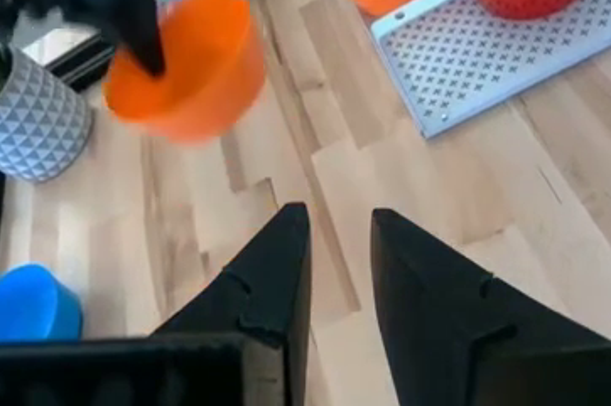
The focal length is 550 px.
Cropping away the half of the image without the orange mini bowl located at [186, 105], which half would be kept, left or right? left
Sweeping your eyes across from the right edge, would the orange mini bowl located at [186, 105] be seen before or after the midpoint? after
